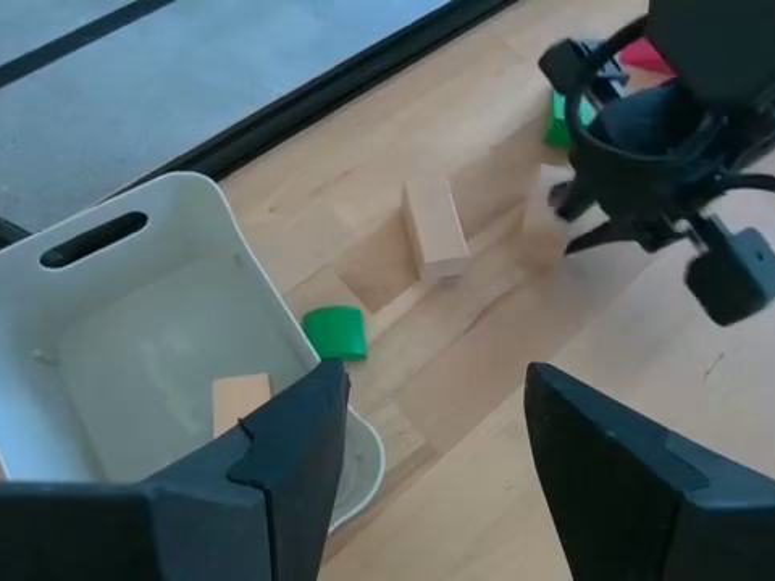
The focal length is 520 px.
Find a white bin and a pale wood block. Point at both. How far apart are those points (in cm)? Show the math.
White bin: at (97, 341), depth: about 31.6 cm
Pale wood block: at (544, 231), depth: about 35.4 cm
Difference in the image plane: about 29.2 cm
Depth difference = 35.4 - 31.6 = 3.8 cm
Total distance = sqrt(difference in the image plane^2 + depth difference^2) = sqrt(29.2^2 + 3.8^2) = 29.4 cm
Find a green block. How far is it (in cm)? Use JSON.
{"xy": [333, 323], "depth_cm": 31.9}
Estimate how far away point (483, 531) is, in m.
0.292
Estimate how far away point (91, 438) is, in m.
0.294
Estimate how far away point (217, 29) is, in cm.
143.6
